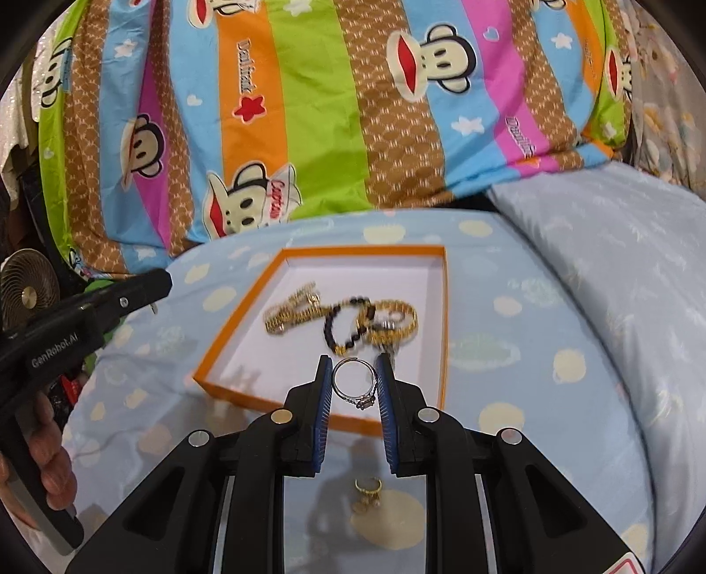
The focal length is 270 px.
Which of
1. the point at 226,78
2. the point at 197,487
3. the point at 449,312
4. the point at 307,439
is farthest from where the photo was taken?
the point at 226,78

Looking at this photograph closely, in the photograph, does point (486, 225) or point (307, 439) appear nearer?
point (307, 439)

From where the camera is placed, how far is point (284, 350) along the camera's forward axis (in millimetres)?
258

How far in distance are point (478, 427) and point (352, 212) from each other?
0.385 m

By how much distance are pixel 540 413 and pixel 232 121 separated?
2.131 ft

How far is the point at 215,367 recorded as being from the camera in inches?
9.23

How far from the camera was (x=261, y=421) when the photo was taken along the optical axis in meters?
0.073

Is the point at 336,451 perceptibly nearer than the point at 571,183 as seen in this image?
Yes

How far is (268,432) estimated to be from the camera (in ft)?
0.225

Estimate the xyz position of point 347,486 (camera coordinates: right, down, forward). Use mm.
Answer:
(-5, 128, 153)

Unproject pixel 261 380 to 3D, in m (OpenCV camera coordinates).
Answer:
(-0.086, 0.077, 0.233)

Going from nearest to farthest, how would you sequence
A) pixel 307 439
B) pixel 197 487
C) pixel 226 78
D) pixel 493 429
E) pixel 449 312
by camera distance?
1. pixel 197 487
2. pixel 307 439
3. pixel 493 429
4. pixel 449 312
5. pixel 226 78

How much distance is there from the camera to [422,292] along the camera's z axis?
0.939 ft

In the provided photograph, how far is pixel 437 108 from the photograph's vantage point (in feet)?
1.394

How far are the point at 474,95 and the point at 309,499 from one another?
2.175 ft

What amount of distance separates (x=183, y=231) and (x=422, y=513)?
63.3 cm

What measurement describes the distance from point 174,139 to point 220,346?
0.616 m

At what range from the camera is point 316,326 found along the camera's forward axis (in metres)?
0.275

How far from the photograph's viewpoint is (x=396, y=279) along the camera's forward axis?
0.308m

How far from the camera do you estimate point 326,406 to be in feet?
0.294

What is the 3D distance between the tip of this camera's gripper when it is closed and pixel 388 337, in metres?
0.103

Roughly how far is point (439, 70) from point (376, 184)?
0.303 m

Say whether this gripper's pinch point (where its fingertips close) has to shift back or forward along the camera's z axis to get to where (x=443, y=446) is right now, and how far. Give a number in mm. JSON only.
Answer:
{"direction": "back", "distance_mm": 67}

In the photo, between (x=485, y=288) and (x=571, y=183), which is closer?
(x=485, y=288)

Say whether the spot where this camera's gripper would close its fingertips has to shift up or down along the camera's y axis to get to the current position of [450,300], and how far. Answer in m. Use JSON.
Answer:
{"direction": "up", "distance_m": 0.034}

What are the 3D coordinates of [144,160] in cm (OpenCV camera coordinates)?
(-54.8, -35.5, 48.4)

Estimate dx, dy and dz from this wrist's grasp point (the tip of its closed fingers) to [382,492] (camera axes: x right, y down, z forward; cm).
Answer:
(1.7, 9.2, 1.7)
